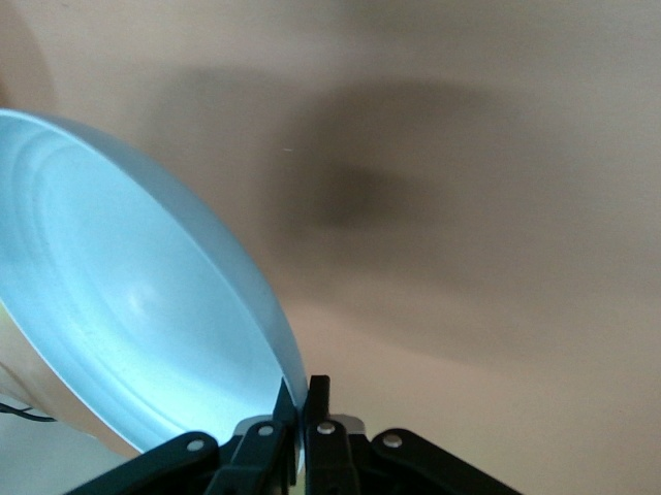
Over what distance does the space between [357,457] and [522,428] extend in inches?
11.10

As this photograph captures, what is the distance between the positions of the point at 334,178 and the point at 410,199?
0.171 feet

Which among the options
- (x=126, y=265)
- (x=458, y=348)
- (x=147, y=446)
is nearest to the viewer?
(x=126, y=265)

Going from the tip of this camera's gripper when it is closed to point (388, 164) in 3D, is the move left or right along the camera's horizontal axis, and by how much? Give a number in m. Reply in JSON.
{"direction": "right", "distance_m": 0.045}

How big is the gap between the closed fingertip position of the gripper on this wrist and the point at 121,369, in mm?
123

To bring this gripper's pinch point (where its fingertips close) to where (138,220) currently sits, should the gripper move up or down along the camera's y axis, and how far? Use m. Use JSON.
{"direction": "up", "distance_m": 0.072}

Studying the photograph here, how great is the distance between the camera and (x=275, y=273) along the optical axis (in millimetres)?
338

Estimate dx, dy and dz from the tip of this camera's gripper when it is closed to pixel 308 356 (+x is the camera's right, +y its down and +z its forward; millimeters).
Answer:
(-13, 44, 221)

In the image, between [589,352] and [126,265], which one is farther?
[589,352]

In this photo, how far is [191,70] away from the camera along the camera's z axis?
0.851 ft

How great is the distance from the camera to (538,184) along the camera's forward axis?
0.713 feet

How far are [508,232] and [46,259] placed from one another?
254 mm

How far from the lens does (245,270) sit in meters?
0.128

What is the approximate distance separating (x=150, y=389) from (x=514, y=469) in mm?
330

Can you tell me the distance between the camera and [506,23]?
0.182 meters

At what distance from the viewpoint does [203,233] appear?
0.120m

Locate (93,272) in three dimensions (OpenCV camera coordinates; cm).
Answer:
(-12.1, 1.2, 20.0)

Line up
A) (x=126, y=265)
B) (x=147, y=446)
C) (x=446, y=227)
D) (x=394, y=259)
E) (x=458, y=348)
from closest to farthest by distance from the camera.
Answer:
1. (x=126, y=265)
2. (x=147, y=446)
3. (x=446, y=227)
4. (x=394, y=259)
5. (x=458, y=348)

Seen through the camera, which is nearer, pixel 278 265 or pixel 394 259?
pixel 394 259

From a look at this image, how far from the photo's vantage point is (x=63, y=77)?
1.003 feet

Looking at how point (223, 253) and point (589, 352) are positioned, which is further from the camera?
point (589, 352)

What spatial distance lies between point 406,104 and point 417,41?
0.105 feet

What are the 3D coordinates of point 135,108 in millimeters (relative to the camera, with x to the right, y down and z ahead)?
(-147, -105, 295)

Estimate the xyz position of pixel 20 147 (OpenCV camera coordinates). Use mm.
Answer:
(-124, -40, 157)

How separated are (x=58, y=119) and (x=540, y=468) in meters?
0.424

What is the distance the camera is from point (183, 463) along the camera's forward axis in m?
0.100

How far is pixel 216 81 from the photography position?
257 mm
